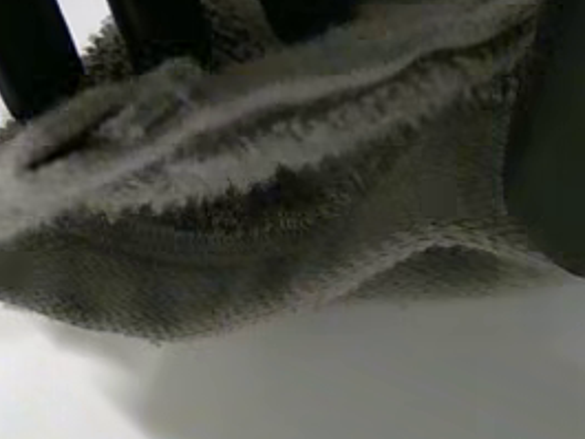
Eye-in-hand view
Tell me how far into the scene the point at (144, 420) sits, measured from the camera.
197 millimetres
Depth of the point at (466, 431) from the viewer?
136 millimetres
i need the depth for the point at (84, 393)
221 millimetres
